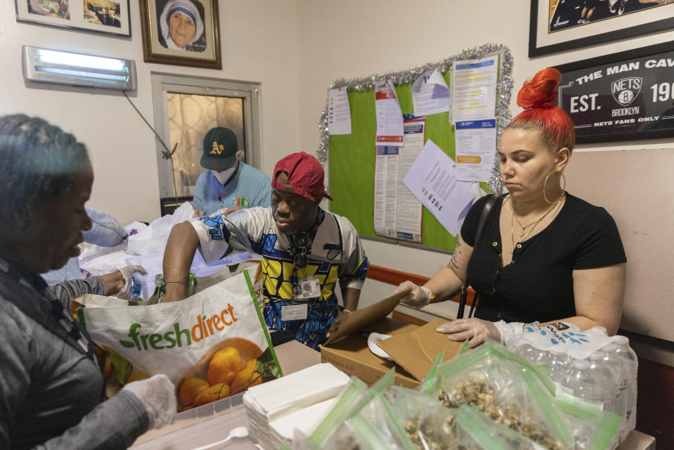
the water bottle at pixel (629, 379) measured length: 0.6 feet.
